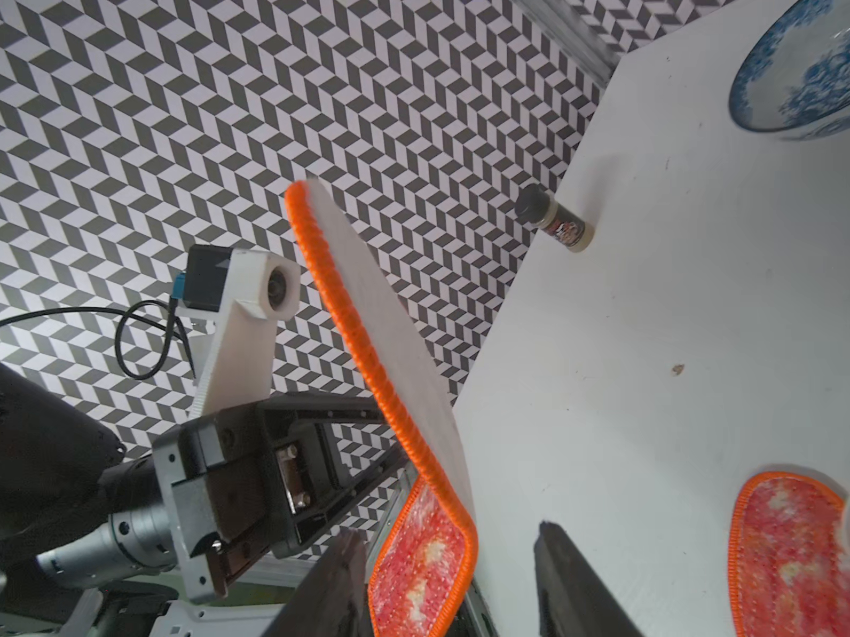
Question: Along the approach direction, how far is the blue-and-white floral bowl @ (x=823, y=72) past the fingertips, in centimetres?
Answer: 27.4cm

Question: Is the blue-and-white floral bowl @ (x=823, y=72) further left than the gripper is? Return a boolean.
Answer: False

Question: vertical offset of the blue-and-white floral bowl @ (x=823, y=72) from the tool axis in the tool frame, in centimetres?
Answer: Up: 13.6cm

